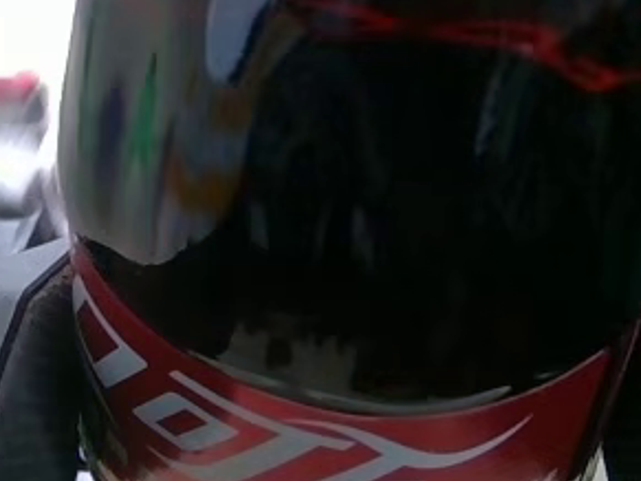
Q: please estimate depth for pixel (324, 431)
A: roughly 2.6 inches
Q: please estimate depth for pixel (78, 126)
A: roughly 2.7 inches
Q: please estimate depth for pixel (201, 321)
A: roughly 2.6 inches
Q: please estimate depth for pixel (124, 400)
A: roughly 2.9 inches
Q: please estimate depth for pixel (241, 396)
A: roughly 2.6 inches
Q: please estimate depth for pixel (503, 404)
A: roughly 2.7 inches
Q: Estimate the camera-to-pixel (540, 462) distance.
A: roughly 2.9 inches
